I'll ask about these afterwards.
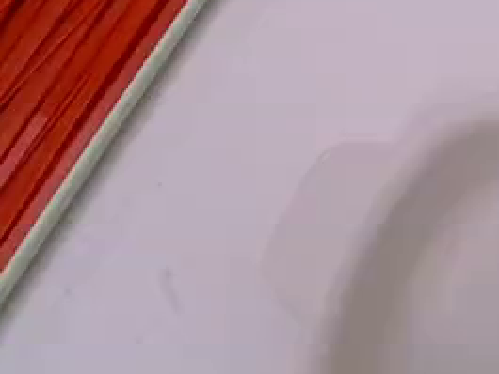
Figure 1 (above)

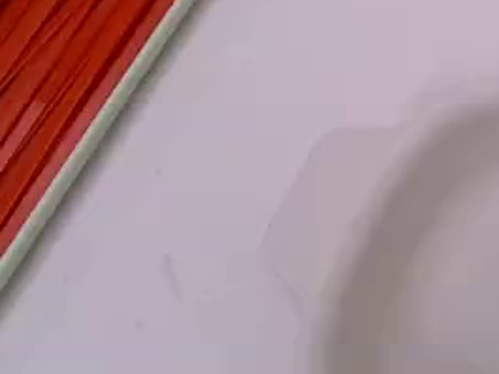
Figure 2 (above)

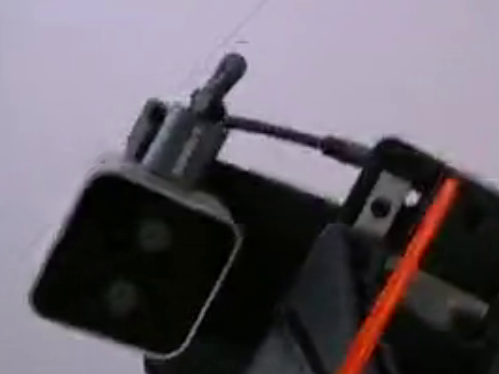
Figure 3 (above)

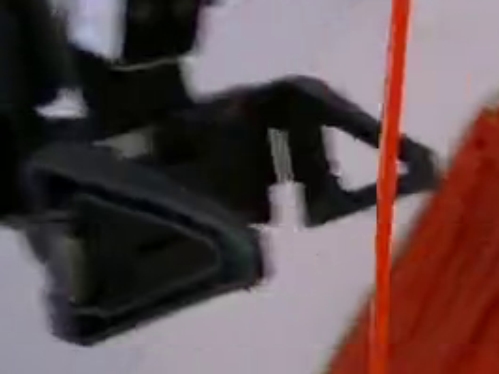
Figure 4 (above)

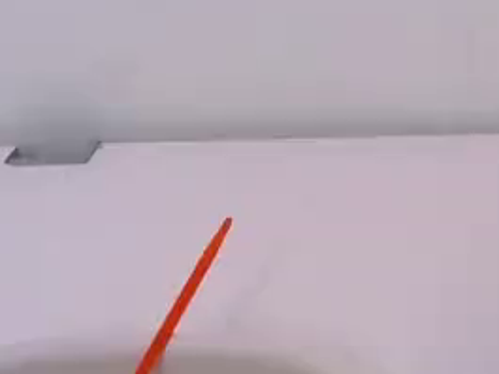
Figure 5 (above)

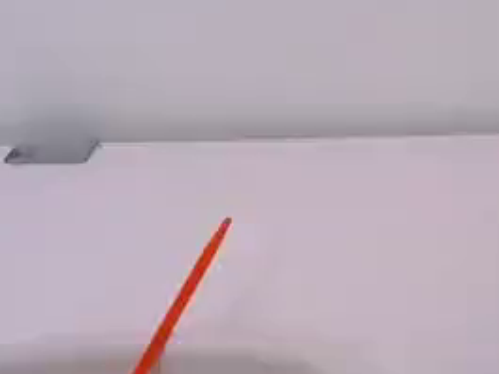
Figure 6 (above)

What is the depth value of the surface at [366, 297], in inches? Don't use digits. sixteen inches
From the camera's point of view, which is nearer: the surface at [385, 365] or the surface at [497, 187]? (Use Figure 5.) the surface at [385, 365]
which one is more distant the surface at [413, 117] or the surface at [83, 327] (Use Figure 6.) the surface at [413, 117]
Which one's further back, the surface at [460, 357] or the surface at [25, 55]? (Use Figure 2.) the surface at [25, 55]
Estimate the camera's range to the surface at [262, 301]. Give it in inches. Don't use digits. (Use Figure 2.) eleven inches
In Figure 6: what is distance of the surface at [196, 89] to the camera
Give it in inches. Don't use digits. twenty-three inches
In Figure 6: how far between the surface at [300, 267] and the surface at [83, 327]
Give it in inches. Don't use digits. five inches
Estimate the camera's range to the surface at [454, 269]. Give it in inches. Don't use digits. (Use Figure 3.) seven inches
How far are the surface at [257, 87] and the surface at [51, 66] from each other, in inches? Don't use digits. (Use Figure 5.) six inches
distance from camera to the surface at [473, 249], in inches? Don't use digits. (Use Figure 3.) seven inches
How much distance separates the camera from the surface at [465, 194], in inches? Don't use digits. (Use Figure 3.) seven inches
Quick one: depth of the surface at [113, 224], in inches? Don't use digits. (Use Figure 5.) twenty inches
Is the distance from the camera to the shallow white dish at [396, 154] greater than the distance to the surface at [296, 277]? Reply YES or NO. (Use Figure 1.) NO
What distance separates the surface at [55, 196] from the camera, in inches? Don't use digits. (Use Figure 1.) twelve inches
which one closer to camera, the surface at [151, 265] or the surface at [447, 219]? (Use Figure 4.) the surface at [151, 265]
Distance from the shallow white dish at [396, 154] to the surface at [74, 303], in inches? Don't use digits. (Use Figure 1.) six inches
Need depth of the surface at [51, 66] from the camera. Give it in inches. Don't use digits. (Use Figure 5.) twenty-four inches
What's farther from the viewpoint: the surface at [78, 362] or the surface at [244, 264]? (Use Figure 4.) the surface at [78, 362]
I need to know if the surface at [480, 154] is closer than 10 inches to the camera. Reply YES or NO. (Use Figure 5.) NO
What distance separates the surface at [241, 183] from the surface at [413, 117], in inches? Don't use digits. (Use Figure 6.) six inches
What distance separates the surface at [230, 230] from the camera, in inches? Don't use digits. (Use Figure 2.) eleven inches
